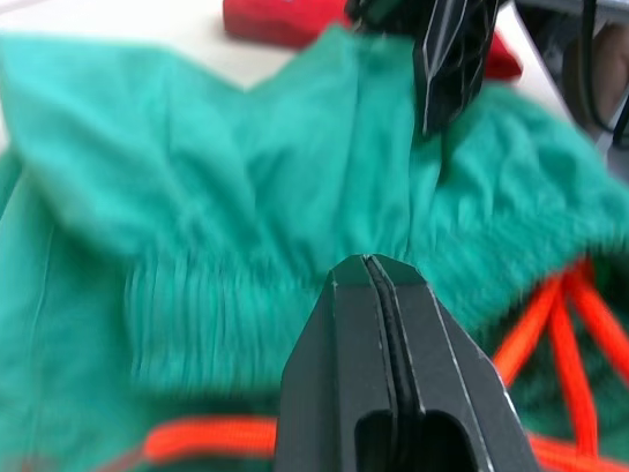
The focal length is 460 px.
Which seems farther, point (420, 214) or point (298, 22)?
point (298, 22)

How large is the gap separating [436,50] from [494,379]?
0.13 m

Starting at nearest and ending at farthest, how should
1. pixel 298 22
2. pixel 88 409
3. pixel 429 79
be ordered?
pixel 88 409
pixel 429 79
pixel 298 22

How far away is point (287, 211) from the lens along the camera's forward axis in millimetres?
114

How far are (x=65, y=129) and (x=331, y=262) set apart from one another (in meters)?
0.07

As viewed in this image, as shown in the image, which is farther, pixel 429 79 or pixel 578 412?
pixel 429 79

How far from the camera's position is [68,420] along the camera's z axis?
9.1 centimetres

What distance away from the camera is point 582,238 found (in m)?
0.11

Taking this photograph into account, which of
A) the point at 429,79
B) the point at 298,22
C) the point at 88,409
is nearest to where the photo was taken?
the point at 88,409

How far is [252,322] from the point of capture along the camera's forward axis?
9.5cm

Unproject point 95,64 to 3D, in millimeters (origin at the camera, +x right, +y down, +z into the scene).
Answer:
(-64, -50, 130)

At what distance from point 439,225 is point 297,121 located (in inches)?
1.94

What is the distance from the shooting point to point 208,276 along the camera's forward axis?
98 mm

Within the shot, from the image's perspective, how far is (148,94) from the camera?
0.13m

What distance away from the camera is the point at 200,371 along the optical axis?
0.09m

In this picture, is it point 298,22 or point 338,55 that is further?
point 298,22

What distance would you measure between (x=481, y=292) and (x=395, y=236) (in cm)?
2.5

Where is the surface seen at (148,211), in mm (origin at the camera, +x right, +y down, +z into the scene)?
(-37, -5, 101)

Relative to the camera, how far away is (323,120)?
0.13 m

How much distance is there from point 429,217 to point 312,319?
2.45 inches

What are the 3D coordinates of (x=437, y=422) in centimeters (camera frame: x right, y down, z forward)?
(1.6, 2.4, 5.7)

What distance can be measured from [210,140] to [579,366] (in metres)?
0.11

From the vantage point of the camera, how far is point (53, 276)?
106 millimetres
